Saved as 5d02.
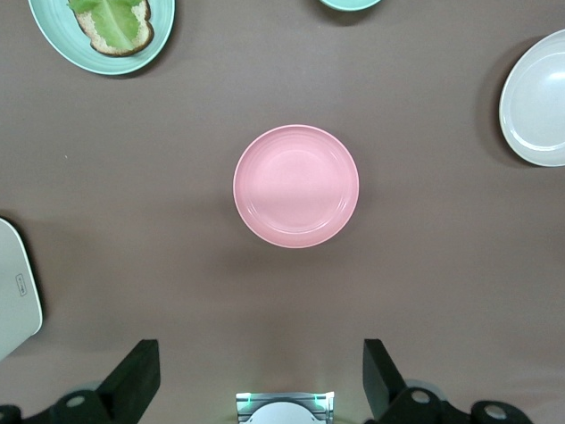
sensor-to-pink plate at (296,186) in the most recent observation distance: 566 millimeters
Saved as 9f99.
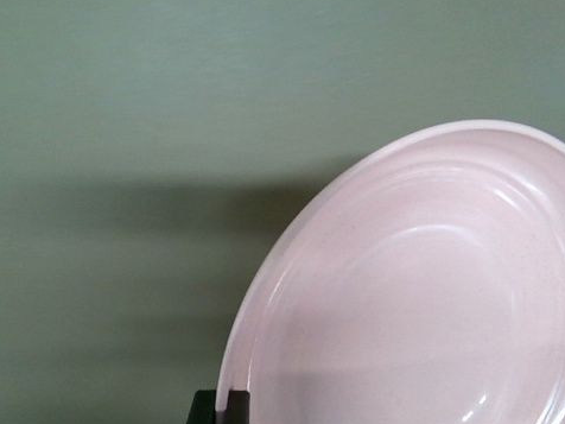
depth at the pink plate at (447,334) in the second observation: 168 millimeters
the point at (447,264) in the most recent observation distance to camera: 163 millimeters
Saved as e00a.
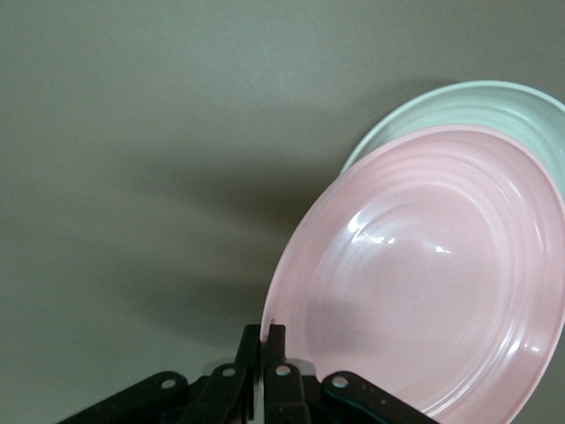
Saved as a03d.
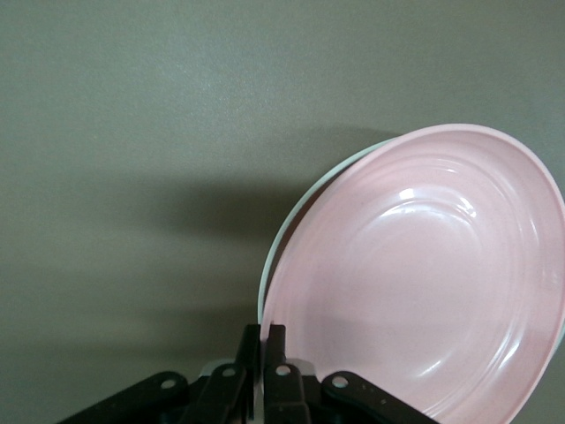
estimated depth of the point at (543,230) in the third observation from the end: 167 millimeters
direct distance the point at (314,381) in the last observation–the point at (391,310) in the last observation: 63 millimeters
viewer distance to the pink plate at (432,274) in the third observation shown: 168 millimeters
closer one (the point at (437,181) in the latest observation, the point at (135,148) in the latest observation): The point at (437,181) in the latest observation
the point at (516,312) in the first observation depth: 627 millimeters
